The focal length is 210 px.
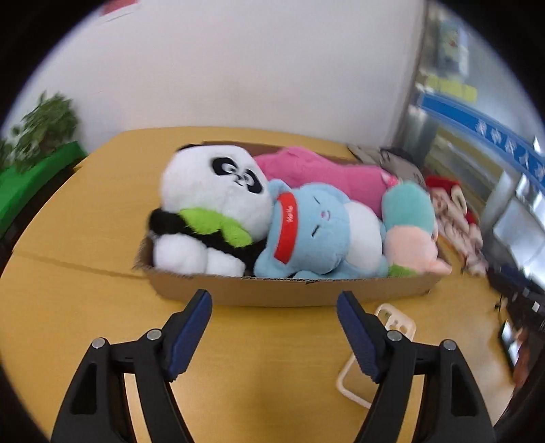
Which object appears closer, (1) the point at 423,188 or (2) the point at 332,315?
(2) the point at 332,315

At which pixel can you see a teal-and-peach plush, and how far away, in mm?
(408, 222), 276 mm

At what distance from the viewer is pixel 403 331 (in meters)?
0.246

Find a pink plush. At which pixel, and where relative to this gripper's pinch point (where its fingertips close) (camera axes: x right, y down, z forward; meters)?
(323, 170), offset (0.090, -0.149, 0.224)

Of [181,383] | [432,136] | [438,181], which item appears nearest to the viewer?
[181,383]

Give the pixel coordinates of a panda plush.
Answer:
(211, 191)

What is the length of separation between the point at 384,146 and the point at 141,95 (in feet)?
4.018

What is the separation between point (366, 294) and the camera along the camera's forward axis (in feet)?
0.823

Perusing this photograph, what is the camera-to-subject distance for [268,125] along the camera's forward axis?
84.0 cm

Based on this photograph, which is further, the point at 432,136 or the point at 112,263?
the point at 432,136

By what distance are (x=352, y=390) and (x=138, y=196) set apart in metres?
0.508

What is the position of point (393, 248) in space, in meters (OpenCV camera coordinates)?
(0.186, 0.021, 0.284)

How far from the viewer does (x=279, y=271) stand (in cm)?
24.7

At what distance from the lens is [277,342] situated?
0.227 m

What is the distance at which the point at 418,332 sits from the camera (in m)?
0.246

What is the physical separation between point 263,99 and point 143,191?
644mm

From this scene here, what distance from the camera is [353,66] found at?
0.645 meters

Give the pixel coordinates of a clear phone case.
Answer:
[359, 381]

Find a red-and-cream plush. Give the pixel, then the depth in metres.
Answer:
(452,211), 0.465 metres

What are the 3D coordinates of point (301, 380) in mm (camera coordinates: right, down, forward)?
(32, 164, 194)

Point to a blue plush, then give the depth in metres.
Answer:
(316,235), 0.231 metres

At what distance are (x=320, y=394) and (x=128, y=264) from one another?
316 mm

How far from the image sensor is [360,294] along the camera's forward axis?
250mm
